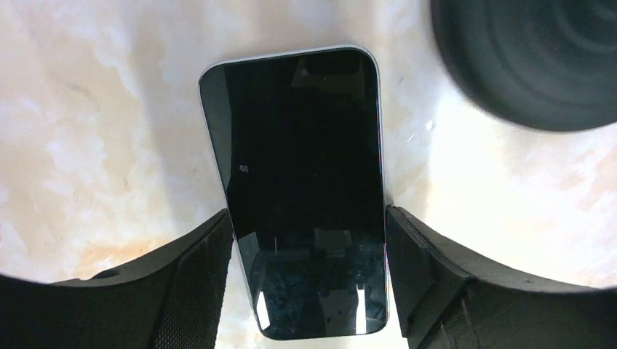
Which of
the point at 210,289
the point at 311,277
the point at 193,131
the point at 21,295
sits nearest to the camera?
the point at 21,295

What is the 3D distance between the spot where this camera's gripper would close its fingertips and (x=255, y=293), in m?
0.054

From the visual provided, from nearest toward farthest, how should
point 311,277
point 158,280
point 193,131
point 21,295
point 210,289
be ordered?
1. point 21,295
2. point 158,280
3. point 210,289
4. point 193,131
5. point 311,277

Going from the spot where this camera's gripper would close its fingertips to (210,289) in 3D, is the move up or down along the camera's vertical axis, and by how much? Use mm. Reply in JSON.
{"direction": "down", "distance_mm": 20}

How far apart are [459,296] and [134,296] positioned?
0.243 ft

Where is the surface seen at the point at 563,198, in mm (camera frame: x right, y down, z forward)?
(120, 11, 149)

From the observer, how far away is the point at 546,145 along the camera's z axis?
5.50 inches

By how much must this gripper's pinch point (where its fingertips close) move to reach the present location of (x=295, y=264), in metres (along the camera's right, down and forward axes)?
(-0.009, 0.025, 0.008)

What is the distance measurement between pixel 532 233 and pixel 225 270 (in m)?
0.148

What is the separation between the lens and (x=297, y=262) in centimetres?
15.6

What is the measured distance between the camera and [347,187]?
14.2cm

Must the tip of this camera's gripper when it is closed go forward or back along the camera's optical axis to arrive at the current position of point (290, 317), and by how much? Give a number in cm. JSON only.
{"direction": "forward", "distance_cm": 1.9}

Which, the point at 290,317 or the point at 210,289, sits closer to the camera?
the point at 210,289

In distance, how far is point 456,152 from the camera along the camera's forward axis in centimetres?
14.1

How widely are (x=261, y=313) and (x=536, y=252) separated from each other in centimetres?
14.7

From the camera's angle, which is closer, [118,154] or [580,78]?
[580,78]

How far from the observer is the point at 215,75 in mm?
125

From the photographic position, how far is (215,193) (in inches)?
5.87

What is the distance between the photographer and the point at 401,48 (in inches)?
4.96

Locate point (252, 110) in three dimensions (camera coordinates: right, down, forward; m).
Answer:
(-0.025, -0.027, 0.130)

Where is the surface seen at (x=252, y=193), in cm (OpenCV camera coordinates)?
(-2.8, 0.8, 14.4)

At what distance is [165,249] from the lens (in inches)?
3.70

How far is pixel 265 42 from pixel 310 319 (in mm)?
139

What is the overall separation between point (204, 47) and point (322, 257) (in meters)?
0.108

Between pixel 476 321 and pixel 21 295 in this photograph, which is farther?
pixel 476 321

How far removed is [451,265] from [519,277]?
0.016m

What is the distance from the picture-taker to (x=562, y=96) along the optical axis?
4.58 inches
